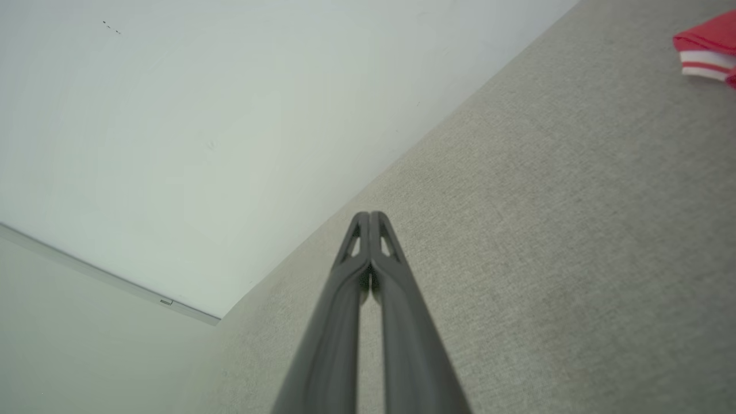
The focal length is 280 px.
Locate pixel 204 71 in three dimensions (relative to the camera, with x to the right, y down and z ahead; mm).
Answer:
(-317, -262, 542)

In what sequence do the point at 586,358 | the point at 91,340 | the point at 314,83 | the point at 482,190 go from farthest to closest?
the point at 91,340, the point at 314,83, the point at 482,190, the point at 586,358

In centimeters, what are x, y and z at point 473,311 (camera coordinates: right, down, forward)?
(7.1, 7.1, 18.4)

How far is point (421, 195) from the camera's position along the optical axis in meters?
0.309

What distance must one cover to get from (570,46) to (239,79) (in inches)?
21.30

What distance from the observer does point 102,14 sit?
483 mm

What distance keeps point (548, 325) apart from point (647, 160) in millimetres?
114

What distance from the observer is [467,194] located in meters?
0.252

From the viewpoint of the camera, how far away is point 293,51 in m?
0.522

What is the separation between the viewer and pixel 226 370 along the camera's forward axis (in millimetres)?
445

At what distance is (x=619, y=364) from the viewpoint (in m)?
0.120

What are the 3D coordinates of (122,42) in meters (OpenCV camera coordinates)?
(-0.464, -0.309, 0.510)

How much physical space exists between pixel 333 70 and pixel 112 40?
42.6cm

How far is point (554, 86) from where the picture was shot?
0.834 ft

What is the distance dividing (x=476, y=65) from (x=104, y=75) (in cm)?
74.2

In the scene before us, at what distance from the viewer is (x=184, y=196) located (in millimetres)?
702

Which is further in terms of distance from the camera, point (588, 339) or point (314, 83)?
point (314, 83)

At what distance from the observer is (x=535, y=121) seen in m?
0.245

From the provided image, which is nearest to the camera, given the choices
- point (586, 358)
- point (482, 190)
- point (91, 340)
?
point (586, 358)

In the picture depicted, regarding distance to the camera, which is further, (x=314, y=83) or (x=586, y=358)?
(x=314, y=83)

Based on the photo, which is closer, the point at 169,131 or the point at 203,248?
the point at 169,131

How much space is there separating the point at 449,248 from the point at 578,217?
0.091 m

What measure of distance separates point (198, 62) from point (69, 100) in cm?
31.4
